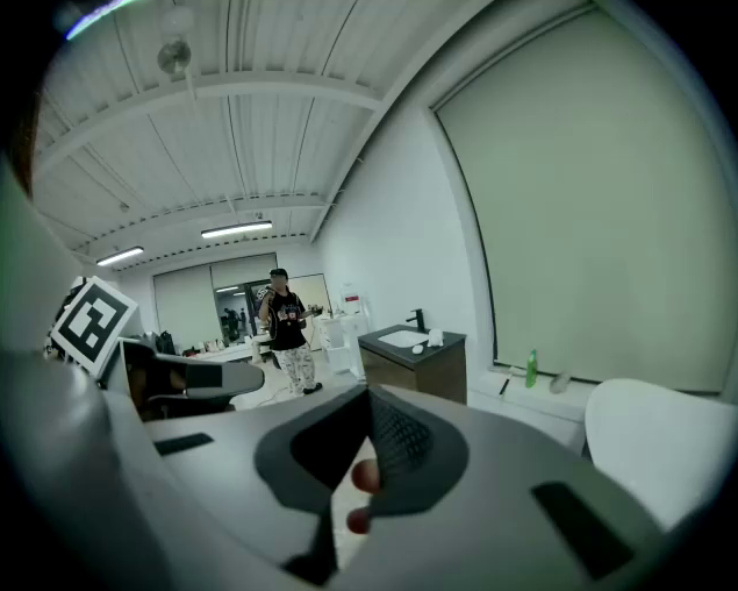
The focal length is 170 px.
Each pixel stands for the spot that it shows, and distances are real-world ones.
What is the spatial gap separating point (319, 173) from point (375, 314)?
6.877 feet

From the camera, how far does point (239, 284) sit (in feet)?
12.073

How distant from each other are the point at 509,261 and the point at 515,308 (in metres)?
0.299

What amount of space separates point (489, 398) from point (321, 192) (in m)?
3.321

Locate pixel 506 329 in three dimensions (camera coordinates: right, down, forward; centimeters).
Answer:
(90.7, 22.7, 97.8)

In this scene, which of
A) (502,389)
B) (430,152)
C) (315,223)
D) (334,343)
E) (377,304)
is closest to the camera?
(502,389)

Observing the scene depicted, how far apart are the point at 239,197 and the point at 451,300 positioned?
3.007 meters

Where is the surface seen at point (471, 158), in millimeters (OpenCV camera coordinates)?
(699, -938, 923)

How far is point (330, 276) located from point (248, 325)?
8.008ft

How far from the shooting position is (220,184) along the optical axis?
5.373ft

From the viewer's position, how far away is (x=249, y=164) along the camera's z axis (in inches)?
60.86

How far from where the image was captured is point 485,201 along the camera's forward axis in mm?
943

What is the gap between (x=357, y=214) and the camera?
2135 mm

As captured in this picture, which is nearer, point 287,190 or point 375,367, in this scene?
point 375,367

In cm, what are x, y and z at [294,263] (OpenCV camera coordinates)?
(-182.3, -78.4, 408.3)

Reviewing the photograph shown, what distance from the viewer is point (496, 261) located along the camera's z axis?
970mm

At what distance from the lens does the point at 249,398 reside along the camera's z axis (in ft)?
6.641

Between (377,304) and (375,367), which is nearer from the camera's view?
(375,367)

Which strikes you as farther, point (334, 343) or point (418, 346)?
point (334, 343)

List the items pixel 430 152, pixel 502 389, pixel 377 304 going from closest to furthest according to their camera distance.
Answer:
pixel 502 389
pixel 430 152
pixel 377 304

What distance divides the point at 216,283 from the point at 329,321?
10.308 feet

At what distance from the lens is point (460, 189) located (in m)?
1.002

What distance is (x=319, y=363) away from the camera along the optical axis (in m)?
2.979
